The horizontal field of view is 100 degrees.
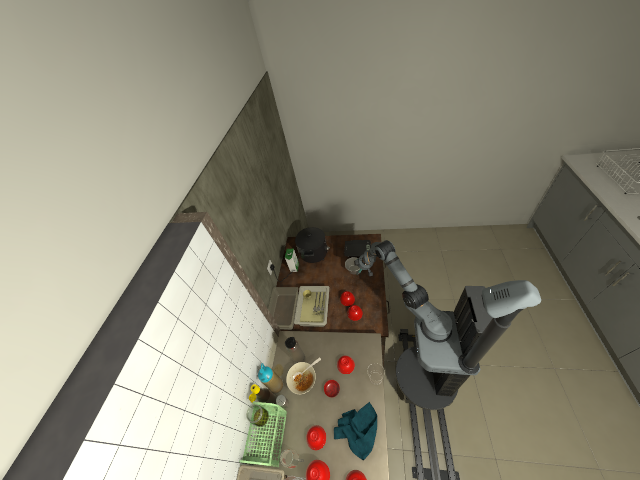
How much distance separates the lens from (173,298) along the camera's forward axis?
2.775ft

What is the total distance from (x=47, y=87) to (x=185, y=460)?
3.692ft

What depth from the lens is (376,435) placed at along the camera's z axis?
136.0 centimetres

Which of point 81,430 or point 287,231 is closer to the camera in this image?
point 81,430

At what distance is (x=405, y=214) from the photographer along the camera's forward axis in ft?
10.270

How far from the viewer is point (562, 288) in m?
2.518

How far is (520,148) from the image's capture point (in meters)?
2.420

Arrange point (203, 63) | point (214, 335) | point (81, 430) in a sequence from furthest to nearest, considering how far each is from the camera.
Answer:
point (203, 63) > point (214, 335) > point (81, 430)

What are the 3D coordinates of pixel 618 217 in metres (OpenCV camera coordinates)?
(2.077, -0.157, 1.880)

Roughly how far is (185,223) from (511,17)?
7.760 ft

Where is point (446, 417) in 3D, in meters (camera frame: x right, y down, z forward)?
(0.941, 1.321, 2.010)

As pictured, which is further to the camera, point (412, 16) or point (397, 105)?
point (397, 105)

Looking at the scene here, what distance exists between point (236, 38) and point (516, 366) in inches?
121.88

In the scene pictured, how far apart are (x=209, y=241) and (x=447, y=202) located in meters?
2.661

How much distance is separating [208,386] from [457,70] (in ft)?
8.287

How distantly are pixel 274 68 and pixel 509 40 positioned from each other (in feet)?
5.509

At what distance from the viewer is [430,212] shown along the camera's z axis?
307.4 cm

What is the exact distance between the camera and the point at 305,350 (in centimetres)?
169.8

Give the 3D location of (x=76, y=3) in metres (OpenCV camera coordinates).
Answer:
(-0.650, -0.632, 0.721)

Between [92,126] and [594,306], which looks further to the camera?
[594,306]

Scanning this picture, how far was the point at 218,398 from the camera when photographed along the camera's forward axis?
107.4 cm

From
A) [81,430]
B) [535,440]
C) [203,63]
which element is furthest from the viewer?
[535,440]

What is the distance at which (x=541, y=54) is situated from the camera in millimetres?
1898
